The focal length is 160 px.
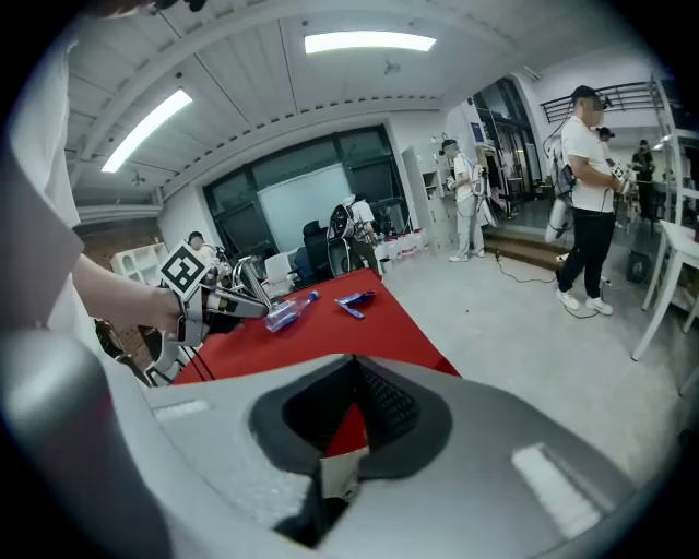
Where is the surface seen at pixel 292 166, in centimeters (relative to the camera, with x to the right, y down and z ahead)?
(-108.7, -193.5, 252.2)

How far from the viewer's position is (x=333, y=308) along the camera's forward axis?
0.536 metres

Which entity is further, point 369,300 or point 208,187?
point 208,187

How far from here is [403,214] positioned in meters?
3.047

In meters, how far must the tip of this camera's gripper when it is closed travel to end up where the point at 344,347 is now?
0.269

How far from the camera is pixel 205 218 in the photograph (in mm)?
2208

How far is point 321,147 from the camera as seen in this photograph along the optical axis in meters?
2.509

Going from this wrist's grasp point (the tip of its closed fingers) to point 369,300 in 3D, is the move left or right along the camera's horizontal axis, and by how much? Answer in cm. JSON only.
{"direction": "right", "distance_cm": 5.6}

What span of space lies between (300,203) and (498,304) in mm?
3118

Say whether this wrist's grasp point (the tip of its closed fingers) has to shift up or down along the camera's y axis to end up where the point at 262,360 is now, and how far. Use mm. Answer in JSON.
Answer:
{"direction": "down", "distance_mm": 171}

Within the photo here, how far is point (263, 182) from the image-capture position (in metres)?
2.514

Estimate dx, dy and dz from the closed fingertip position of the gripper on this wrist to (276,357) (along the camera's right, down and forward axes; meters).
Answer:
(-0.190, 0.156, 0.272)

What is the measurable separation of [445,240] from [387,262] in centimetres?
105.5

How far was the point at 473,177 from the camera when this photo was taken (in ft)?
5.557

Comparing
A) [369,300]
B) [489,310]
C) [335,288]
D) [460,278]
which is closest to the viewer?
[369,300]

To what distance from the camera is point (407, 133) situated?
229.9 centimetres

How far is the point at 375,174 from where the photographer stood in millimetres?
2757

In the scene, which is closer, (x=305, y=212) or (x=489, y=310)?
(x=489, y=310)

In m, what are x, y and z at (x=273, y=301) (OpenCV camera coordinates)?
(-0.357, 0.115, 0.692)

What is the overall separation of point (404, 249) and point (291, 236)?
201.7cm

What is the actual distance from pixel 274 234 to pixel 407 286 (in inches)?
95.01

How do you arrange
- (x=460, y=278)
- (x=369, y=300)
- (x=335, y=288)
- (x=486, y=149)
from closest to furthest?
(x=369, y=300)
(x=335, y=288)
(x=460, y=278)
(x=486, y=149)

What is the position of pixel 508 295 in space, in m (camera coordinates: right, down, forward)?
(1.494, 0.186, 1.258)

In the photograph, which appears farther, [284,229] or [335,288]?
[284,229]

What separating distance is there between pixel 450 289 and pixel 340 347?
5.694ft

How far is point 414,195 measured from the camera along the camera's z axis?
2.601 m

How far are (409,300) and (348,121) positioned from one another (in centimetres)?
292.0
